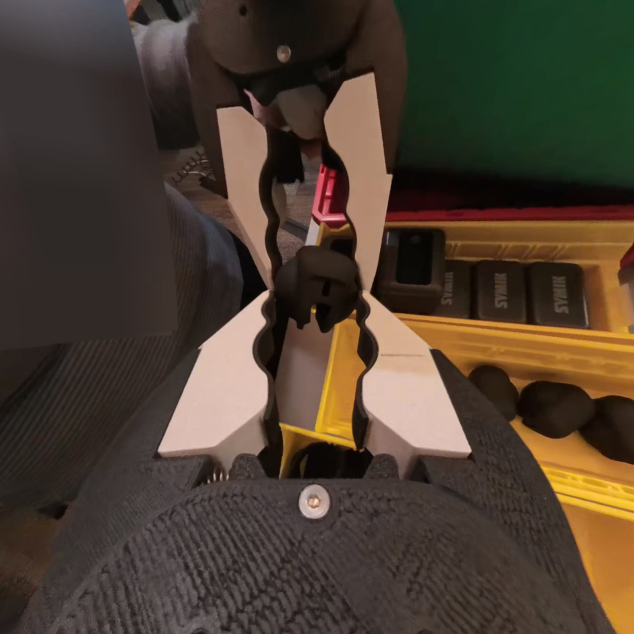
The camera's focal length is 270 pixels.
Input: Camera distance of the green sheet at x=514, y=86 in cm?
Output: roughly 17.4 centimeters
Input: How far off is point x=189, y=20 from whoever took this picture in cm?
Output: roughly 20.4 centimeters
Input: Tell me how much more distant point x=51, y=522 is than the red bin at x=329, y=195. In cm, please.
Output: roughly 84.8 centimeters
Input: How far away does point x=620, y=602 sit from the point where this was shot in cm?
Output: roughly 19.8 centimeters
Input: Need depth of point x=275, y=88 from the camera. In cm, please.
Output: roughly 12.8 centimeters
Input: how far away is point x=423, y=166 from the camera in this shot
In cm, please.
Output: roughly 28.5 centimeters
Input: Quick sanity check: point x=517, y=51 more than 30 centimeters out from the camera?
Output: no
